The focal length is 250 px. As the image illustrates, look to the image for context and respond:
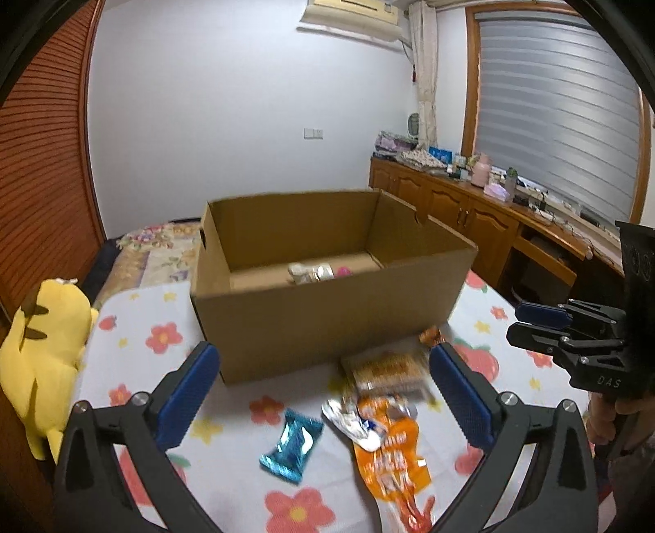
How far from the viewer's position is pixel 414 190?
1793 mm

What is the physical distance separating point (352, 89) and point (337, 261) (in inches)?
82.69

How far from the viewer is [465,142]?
161.5 centimetres

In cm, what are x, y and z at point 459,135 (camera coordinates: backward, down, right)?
(-164.8, -113.3, 110.9)

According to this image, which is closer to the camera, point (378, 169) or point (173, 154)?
point (173, 154)

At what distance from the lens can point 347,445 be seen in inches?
7.45

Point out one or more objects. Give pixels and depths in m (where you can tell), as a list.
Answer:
- orange packet (393, 447): 0.172 m
- open cardboard box (328, 320): 0.225 m
- yellow plush toy (41, 349)
- blue packet (293, 445): 0.173 m

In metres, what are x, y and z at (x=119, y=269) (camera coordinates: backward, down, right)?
(-0.726, -0.010, -0.792)

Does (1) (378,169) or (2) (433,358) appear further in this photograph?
(1) (378,169)

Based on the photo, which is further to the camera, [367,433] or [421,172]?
[421,172]

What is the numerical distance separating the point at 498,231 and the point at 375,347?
4.362 ft

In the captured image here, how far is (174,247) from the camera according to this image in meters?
1.002

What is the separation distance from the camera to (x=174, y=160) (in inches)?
62.34

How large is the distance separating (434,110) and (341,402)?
92.74 inches

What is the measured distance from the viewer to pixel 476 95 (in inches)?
53.84

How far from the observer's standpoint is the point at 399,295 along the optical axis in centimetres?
24.5

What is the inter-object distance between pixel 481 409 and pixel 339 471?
0.557 feet

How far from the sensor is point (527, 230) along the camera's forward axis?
3.451 ft
